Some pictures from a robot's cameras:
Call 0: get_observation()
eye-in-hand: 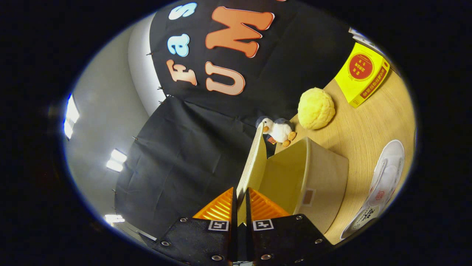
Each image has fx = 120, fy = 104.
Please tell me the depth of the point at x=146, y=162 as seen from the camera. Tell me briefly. Somewhere near 89.9 centimeters.
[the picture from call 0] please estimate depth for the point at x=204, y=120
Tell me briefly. Roughly 113.3 centimeters from the viewpoint.
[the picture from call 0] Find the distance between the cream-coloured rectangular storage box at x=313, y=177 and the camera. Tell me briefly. Looks like 16.0 centimeters.
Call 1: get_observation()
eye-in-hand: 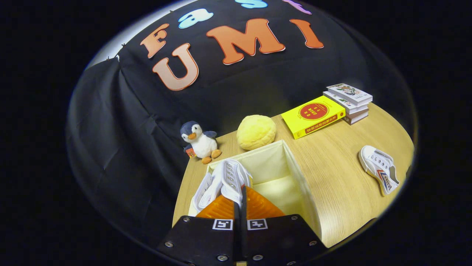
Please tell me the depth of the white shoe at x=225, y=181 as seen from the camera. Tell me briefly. The depth is 13.6 centimeters.
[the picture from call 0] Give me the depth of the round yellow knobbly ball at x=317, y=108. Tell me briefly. Somewhere near 32.7 centimeters.
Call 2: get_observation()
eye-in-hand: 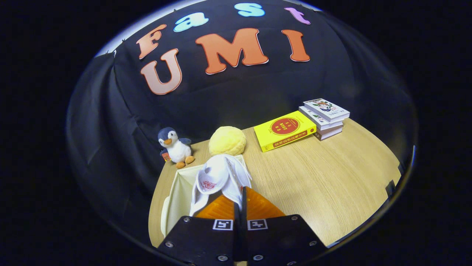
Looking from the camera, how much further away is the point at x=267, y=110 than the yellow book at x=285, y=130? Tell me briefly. The gap is 22.3 centimeters.
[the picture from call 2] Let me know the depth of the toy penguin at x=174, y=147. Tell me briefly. Somewhere near 52.2 centimeters.
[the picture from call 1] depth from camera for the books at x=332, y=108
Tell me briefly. Around 39.0 centimeters.
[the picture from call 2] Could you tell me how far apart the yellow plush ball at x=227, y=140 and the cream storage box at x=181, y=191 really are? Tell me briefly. My estimate is 27.2 centimeters.
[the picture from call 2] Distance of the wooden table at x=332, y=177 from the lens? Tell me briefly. 29.2 centimeters.
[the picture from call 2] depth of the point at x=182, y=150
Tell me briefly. 54.4 centimeters, roughly.
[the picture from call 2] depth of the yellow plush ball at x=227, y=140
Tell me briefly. Its depth is about 46.4 centimeters.
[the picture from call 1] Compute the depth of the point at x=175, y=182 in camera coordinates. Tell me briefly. About 82.9 centimeters from the camera.
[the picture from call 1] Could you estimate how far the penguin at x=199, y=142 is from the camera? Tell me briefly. Close to 53.3 centimeters.
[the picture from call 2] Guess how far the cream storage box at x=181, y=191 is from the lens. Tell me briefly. Its depth is about 27.1 centimeters.
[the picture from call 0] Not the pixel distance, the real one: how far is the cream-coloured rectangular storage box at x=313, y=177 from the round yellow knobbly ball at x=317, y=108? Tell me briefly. 28.2 centimeters
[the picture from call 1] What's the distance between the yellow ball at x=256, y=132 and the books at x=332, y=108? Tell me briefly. Around 35.5 centimeters.
